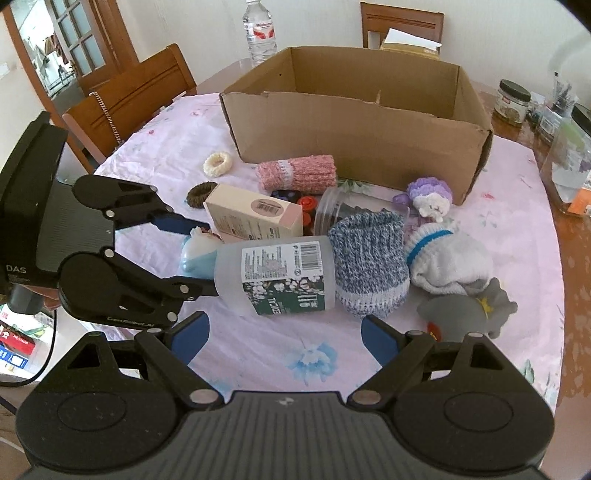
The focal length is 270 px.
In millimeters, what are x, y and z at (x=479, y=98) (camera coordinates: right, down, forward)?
(218, -176, 215)

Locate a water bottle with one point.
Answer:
(259, 33)

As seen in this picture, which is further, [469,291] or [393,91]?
[393,91]

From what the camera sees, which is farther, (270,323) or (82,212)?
(270,323)

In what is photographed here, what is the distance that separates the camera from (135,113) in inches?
22.56

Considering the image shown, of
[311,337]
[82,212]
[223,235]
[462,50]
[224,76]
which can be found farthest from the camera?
[462,50]

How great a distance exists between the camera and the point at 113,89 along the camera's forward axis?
0.494m

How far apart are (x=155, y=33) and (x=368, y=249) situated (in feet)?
7.089

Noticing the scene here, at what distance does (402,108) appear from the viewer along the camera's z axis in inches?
15.34

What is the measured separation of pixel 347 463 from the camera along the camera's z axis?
35 mm

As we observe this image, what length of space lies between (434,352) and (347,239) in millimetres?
113

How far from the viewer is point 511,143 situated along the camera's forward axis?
1.063ft

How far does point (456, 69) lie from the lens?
0.287 metres

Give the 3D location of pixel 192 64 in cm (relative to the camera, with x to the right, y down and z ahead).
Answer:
(-64.4, -130.9, 149.4)

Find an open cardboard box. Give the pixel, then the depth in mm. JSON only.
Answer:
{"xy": [354, 140], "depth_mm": 259}

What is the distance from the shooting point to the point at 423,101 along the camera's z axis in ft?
1.184

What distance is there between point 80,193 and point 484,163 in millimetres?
364

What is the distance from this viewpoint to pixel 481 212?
10.11 inches

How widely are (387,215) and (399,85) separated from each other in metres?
0.318
